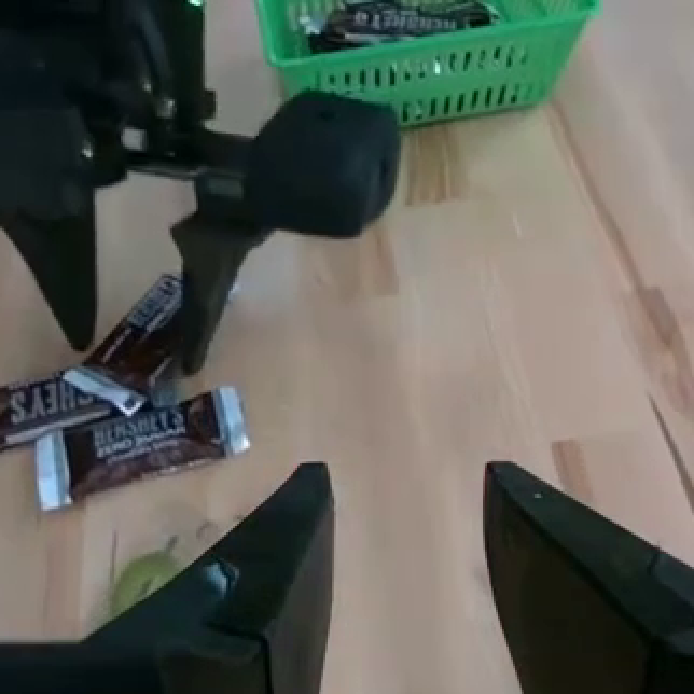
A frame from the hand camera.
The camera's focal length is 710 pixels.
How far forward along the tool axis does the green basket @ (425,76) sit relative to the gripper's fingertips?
0.257 m
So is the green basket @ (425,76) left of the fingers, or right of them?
Right
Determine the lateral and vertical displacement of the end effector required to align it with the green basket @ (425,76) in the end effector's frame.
0.021 m to the right; 0.073 m up
